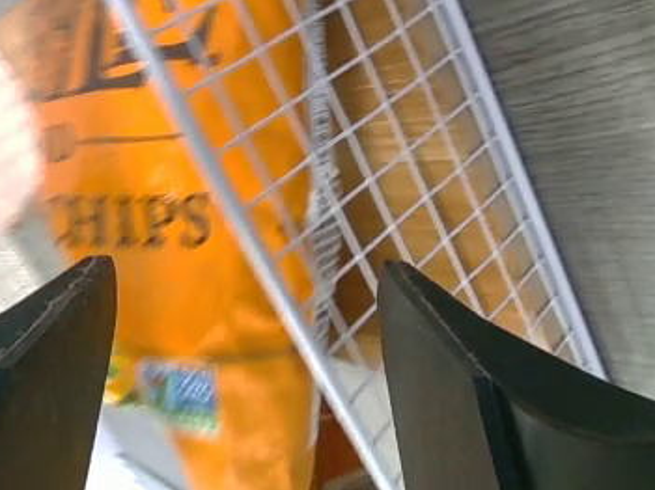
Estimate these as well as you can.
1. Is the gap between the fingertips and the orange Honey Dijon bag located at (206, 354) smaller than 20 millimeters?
No
